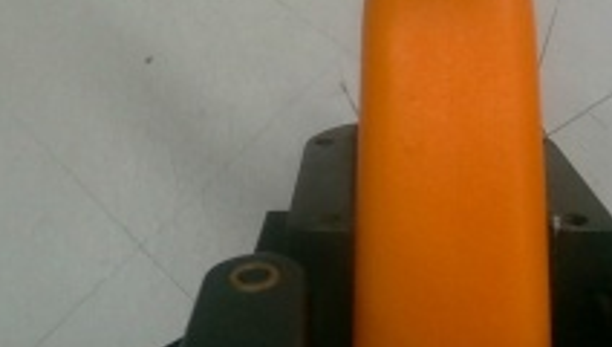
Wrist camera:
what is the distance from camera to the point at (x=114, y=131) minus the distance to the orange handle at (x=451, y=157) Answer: The point at (x=114, y=131) is farther by 14.0cm.
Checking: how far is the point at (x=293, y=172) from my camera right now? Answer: It's 19.9cm away.
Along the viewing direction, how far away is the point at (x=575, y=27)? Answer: It's about 20.5cm away.
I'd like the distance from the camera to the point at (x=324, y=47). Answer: I'd estimate 21.5cm.
